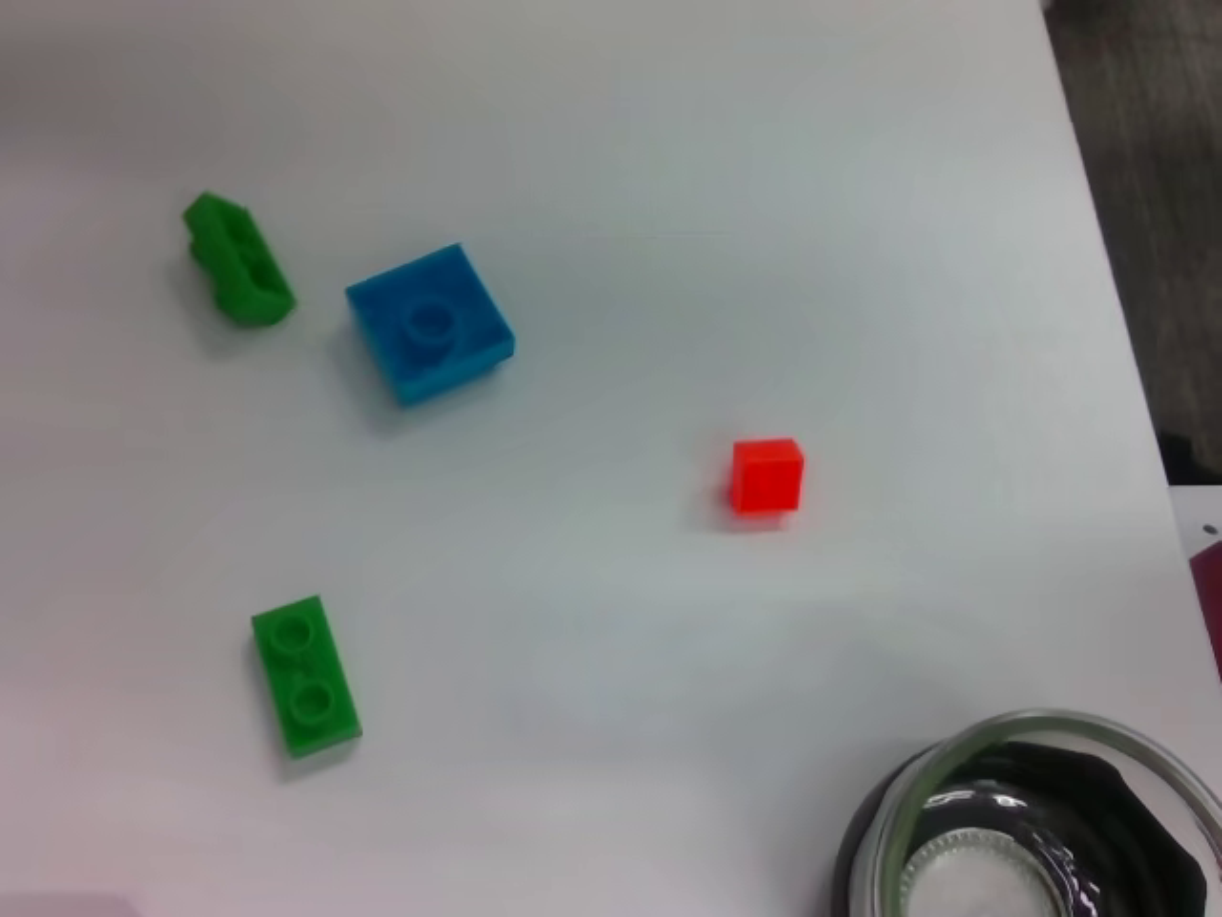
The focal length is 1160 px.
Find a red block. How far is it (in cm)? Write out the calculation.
Pixel: (766, 478)
Opposite edges: (766, 440), (766, 512)
Apparent span = 512 - 440 = 72 px
Physical span: about 1.8 cm
Distance = focal length * physical span / apparent span = 1160 * 1.8 / 72 = 29.0 cm
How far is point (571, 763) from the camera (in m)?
0.260
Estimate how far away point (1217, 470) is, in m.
1.138
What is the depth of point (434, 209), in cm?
31.5
